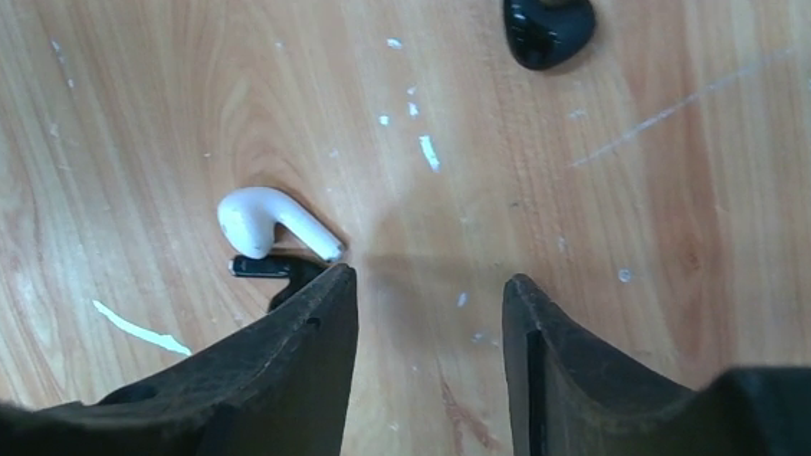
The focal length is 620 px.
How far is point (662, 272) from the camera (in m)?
0.143
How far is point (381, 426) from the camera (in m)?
0.173
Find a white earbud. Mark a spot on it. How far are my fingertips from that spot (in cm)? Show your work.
Where the fingertips would meet: at (427, 281), depth ≈ 14.9 cm
White earbud: at (258, 209), depth ≈ 15.2 cm
Forward = object depth − fingertip depth = 15.2 − 14.9 = 0.3 cm
Right of the fingertips ≈ -4.2 cm
Down from the fingertips ≈ -1.7 cm
Total distance = √(forward² + right² + down²) = √(0.3² + (-4.2)² + (-1.7)²) = 4.5 cm
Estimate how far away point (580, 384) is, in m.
0.076
